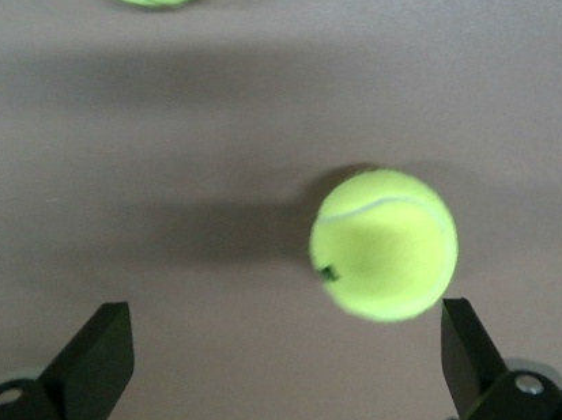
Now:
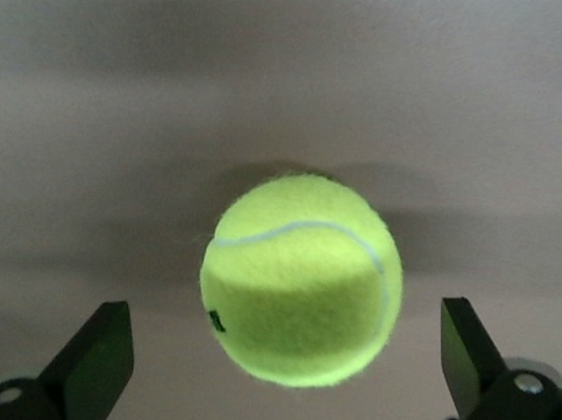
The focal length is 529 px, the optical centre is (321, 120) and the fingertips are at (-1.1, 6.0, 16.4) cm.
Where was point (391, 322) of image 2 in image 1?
[450, 271]
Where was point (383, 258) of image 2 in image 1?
[443, 223]
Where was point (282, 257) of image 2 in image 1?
[375, 223]
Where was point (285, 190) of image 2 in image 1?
[371, 179]
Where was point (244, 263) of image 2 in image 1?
[349, 229]
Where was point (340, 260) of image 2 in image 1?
[416, 223]
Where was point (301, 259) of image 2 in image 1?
[389, 224]
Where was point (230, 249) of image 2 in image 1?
[336, 221]
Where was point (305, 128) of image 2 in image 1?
[375, 136]
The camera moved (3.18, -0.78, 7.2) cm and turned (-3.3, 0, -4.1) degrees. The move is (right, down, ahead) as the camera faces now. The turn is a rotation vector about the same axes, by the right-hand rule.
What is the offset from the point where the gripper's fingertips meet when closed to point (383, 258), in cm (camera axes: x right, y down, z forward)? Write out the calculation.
In image 1: (443, 223)
Lens distortion: small
Corrected for the turn = (443, 223) rotated by (3.3, 0, 4.1) degrees = (435, 200)
Shift in y = 200 - 258 = -58 px
Pixels from centre = 200 - 120 = 80 px
Depth = (focal length * move down - pixels from centre * move ahead) / shift = (529 * (-0.78) - 80 * 7.2) / (-58) = (-412.62 - 576) / (-58) = -988.62 / (-58) = 17.0 cm
Right of the camera = (x - centre x) * depth / focal length = (383 - 321) * 17.0 / 529 = 2.0 cm
Down from the camera = (y - centre y) * depth / focal length = (258 - 120) * 17.0 / 529 = 4.4 cm
From the fingertips = (right, down, depth) - fingertips = (2.0, 4.4, 17.0) - (-1.1, 6.0, 16.4) = (3.1, -1.6, 0.6) cm
Between the fingers? maybe
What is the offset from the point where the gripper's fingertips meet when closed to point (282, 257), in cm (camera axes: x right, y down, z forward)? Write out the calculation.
In image 1: (375, 223)
Lens distortion: small
Corrected for the turn = (375, 223) rotated by (3.3, 0, 4.1) degrees = (368, 195)
Shift in x = 368 - 282 = 86 px
Pixels from centre = 368 - 321 = 47 px
Depth = (focal length * move right - pixels from centre * move ahead) / shift = (529 * 3.18 - 47 * 7.2) / 86 = (1682.22 - 338.4) / 86 = 1343.82 / 86 = 15.6 cm
Right of the camera = (x - centre x) * depth / focal length = (282 - 321) * 15.6 / 529 = -1.2 cm
Down from the camera = (y - centre y) * depth / focal length = (257 - 120) * 15.6 / 529 = 4.0 cm
From the fingertips = (right, down, depth) - fingertips = (-1.2, 4.0, 15.6) - (-1.1, 6.0, 16.4) = (-0.1, -2.0, -0.8) cm
Between the fingers? no
